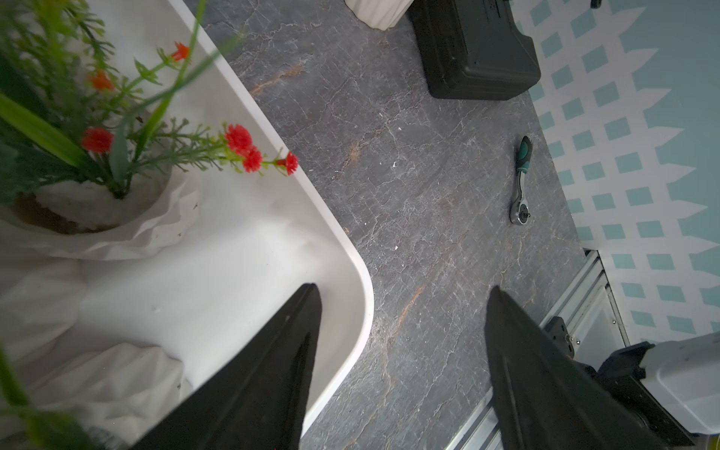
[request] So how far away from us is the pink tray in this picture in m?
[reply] Can't see any pink tray
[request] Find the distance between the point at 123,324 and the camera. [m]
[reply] 0.16 meters
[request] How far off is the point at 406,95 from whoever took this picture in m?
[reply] 0.31 meters
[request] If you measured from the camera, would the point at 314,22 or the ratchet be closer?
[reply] The point at 314,22
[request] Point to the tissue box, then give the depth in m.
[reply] Tissue box not visible
